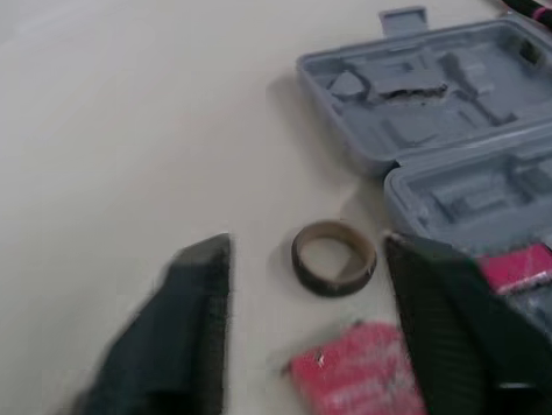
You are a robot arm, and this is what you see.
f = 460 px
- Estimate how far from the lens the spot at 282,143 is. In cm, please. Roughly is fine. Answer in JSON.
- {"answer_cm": 30}
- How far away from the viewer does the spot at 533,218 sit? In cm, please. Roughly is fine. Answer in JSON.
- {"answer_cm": 24}
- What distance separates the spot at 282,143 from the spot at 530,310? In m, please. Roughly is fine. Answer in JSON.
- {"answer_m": 0.17}
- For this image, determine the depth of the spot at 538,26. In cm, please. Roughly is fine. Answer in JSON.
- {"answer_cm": 40}
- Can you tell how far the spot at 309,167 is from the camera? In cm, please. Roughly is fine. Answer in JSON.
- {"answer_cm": 28}
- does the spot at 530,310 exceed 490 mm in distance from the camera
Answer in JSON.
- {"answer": false}
